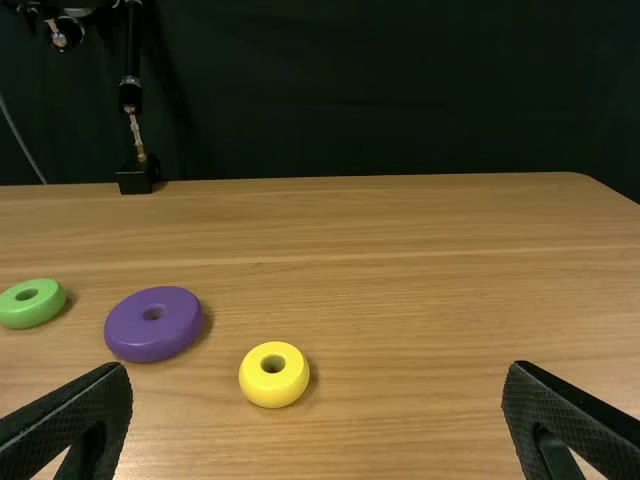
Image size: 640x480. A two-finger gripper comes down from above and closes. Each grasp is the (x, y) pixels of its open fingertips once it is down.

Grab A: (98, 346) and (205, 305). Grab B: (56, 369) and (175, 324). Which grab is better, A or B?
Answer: A

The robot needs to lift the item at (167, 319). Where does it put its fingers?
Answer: [[98, 347], [209, 310]]

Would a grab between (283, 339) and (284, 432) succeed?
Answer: Yes

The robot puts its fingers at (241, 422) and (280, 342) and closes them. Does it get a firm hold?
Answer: Yes

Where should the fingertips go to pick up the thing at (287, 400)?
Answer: [[225, 387], [322, 374]]

